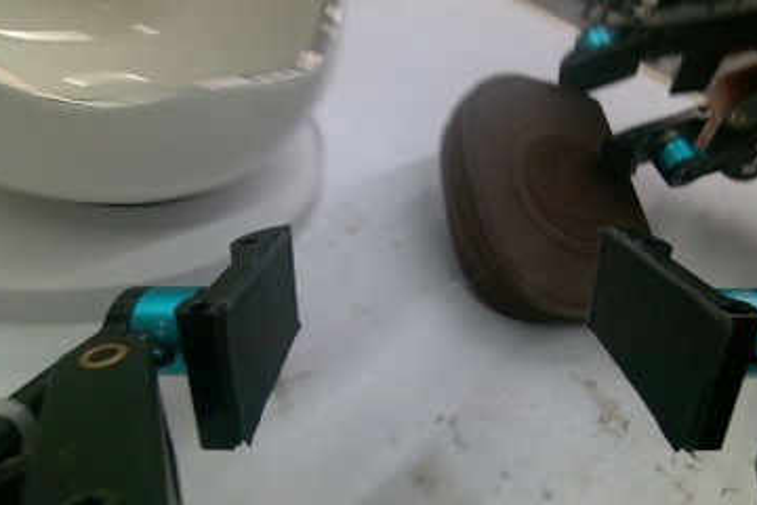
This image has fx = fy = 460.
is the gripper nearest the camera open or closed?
open
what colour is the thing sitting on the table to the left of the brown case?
white
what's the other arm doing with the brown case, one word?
grasping
depth of the pouch at (530, 200)
Use centimeters.
~18.2 cm.
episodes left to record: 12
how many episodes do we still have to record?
12 episodes
